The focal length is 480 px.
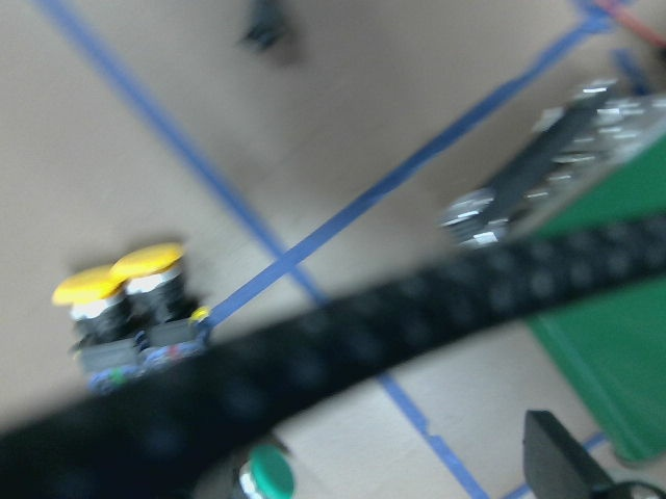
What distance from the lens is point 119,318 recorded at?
277 mm

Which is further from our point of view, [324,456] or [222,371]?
[324,456]

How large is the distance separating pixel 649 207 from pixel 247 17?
0.770 ft

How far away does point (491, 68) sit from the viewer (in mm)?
287

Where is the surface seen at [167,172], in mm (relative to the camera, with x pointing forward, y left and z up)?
(287, 100, 47)

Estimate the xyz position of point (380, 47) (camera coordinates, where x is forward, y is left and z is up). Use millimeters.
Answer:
(281, -26, 119)

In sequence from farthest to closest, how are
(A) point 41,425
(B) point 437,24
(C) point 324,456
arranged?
(C) point 324,456 → (B) point 437,24 → (A) point 41,425

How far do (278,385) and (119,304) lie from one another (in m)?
0.180

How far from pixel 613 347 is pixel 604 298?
28 millimetres

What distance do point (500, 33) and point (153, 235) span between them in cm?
24.0

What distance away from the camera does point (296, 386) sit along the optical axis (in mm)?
134

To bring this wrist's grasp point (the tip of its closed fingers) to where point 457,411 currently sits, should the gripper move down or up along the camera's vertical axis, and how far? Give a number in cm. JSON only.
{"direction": "down", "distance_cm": 5.3}

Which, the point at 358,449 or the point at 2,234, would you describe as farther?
the point at 358,449

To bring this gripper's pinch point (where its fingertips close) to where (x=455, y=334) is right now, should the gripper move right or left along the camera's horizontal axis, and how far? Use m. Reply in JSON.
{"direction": "right", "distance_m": 0.027}

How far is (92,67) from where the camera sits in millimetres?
272

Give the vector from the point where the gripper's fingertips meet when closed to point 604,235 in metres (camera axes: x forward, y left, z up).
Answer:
(0.031, -0.094, 0.064)

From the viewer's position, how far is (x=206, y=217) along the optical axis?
0.295 m

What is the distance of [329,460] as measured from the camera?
334 mm

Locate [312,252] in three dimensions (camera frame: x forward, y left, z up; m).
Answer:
(0.302, 0.015, 0.000)

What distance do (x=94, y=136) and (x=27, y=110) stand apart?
3.9 cm

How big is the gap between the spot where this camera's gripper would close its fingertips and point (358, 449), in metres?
0.191

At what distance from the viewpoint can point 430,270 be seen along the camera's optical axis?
168 mm

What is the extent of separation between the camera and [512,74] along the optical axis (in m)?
0.289

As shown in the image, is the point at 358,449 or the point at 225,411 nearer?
the point at 225,411

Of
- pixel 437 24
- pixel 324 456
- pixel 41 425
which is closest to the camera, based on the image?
pixel 41 425

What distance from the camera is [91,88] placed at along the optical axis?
27.4 centimetres

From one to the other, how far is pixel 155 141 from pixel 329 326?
194 millimetres
